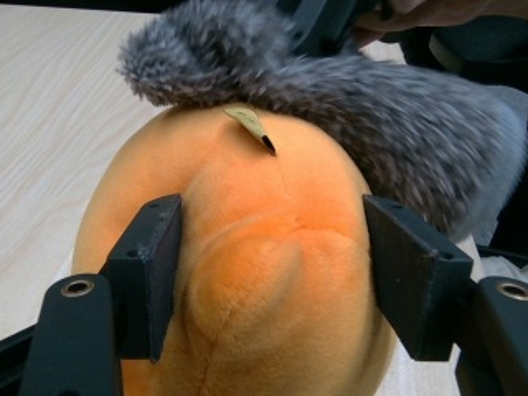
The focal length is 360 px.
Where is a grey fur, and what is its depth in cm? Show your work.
Position in the image: (433, 137)
Opposite edges: (154, 21), (513, 184)
Size in the image = √((513 - 154)² + (184 - 21)²) = 394 px
True size ≈ 12.6 cm
Depth = focal length · true size / size in the image = 360 · 12.6 / 394 = 11.5 cm
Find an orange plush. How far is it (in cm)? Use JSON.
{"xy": [279, 327], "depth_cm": 7.2}
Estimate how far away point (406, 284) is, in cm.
7.2
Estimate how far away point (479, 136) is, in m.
0.109
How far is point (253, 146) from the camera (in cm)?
9.0
